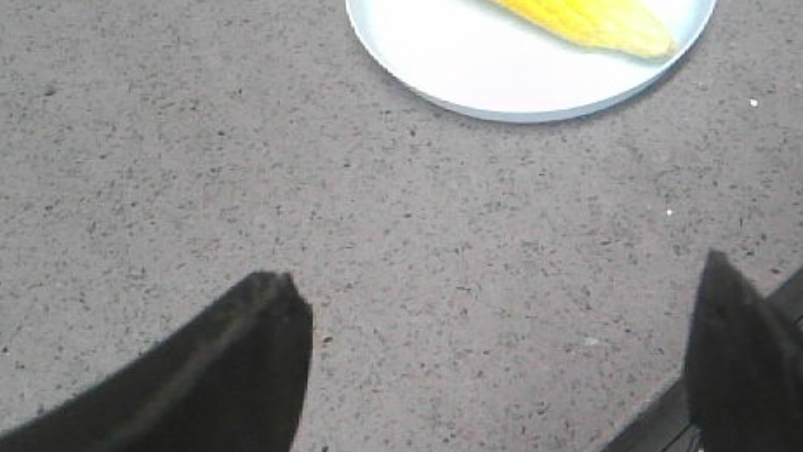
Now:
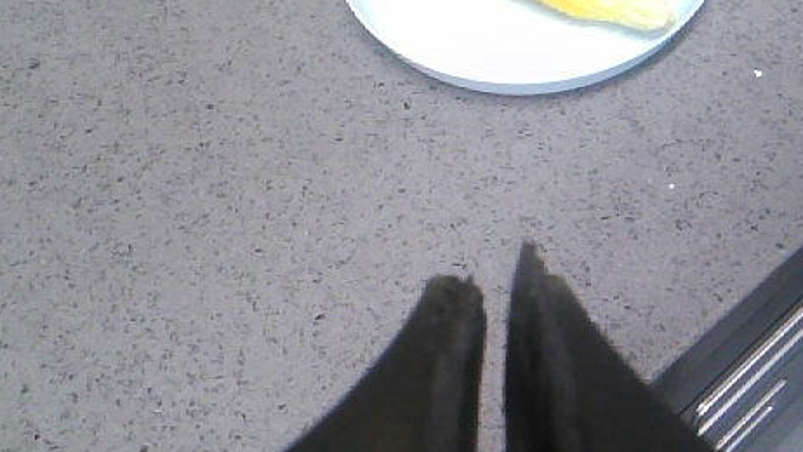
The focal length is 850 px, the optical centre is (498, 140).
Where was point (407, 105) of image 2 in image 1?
[413, 132]
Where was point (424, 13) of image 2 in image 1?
[430, 42]
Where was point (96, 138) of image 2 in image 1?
[110, 163]
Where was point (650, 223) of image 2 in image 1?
[649, 248]
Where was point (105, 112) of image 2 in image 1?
[119, 138]
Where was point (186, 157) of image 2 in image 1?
[198, 182]
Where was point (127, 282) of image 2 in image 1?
[140, 305]
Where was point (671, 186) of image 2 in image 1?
[669, 212]
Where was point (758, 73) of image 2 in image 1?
[754, 102]
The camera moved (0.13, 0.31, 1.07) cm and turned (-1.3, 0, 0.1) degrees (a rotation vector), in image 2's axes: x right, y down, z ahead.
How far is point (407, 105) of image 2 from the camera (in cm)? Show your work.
Match in image 1: (413, 132)
Lens distortion: small
With the camera's turn undone = (413, 132) rotated by (1.3, 0, -0.1) degrees = (413, 113)
Disparity in y = 113 − 105 = 8 px, too small to triangulate
Depth by eye ≈ 37.7 cm
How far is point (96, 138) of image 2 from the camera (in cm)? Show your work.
Match in image 1: (110, 163)
Lens distortion: small
With the camera's turn undone = (110, 163) rotated by (1.3, 0, -0.1) degrees = (110, 144)
Disparity in x = 110 − 96 = 14 px
Pixels from centre = 110 − 498 = -388 px
Depth = (focal length × move right − pixels from centre × move ahead) ÷ disparity = (850 × 0.13 − (-388) × 1.07) ÷ 14 = (110.5 − (-415.16)) ÷ 14 = 525.66 ÷ 14 = 37.5 cm
